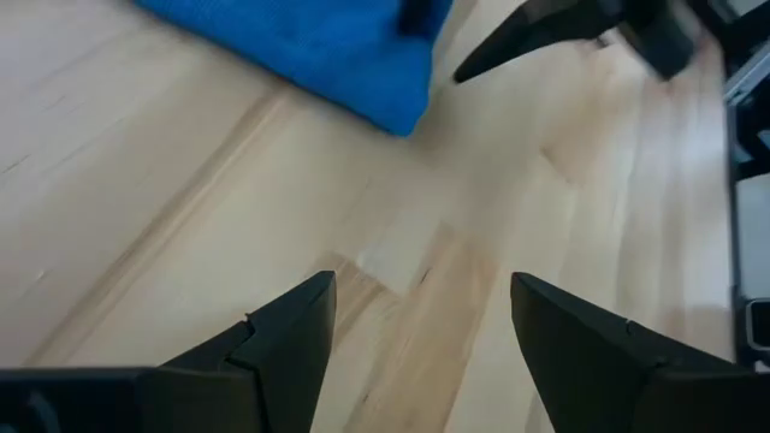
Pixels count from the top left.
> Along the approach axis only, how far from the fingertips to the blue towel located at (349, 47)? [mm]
about 103 mm
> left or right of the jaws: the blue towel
left
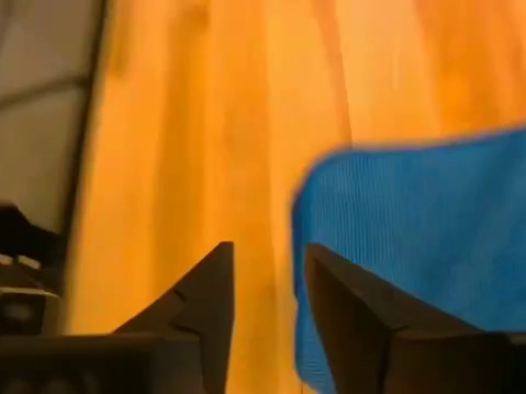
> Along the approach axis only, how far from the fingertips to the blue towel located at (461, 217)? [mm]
about 54 mm
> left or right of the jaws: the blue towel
right
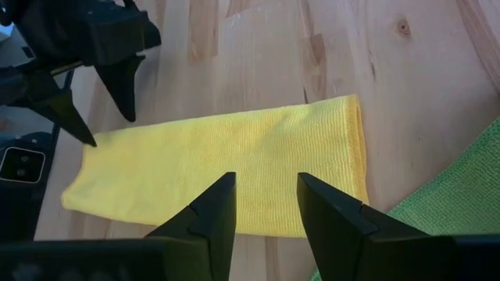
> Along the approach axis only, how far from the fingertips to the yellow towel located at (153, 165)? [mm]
about 126 mm
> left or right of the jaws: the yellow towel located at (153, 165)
left
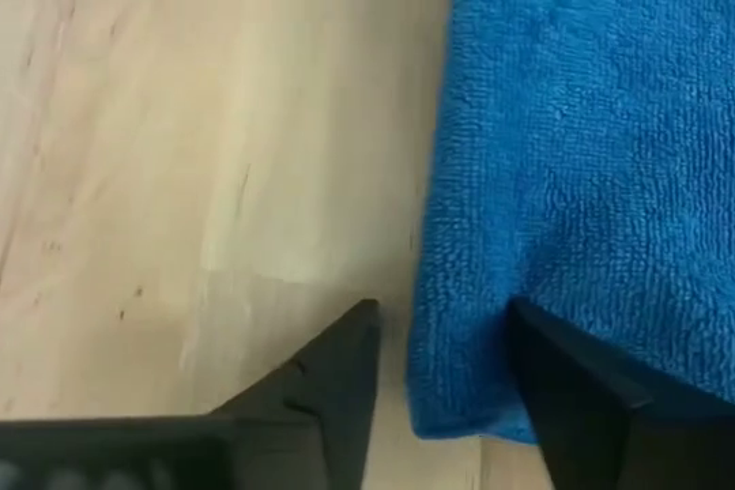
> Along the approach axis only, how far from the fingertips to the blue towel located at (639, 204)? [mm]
about 6 mm
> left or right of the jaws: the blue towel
right
